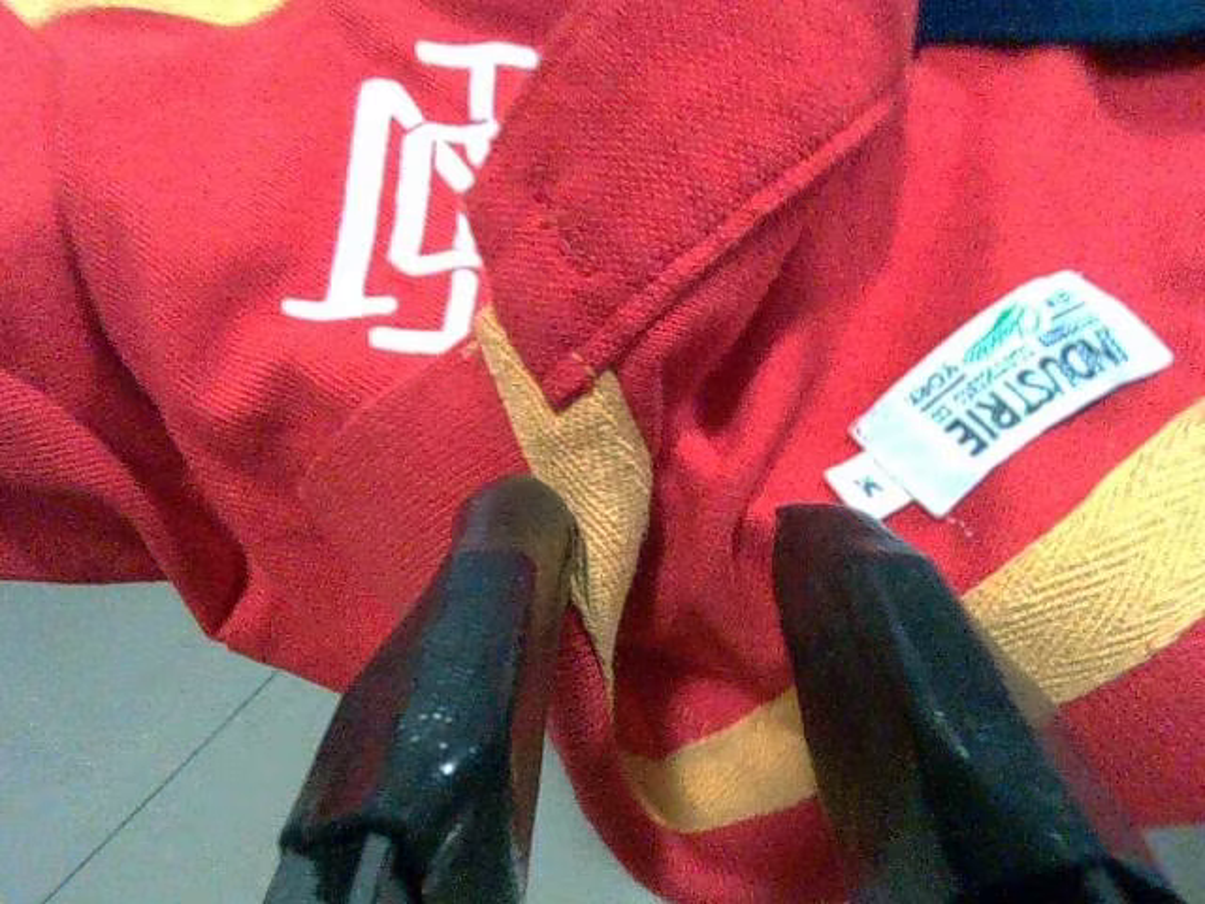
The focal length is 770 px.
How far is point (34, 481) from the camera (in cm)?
13.4
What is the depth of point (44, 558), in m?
0.143
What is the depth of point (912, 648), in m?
0.067
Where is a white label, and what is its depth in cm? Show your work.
Pixel: (998, 387)
Opposite edges: (883, 467), (1124, 306)
Size in pixels = sqrt((1124 - 883)^2 + (467 - 306)^2) = 290 px
Physical size ≈ 4.0 cm
Depth = focal length * physical size / size in pixels = 770 * 4.0 / 290 = 10.6 cm
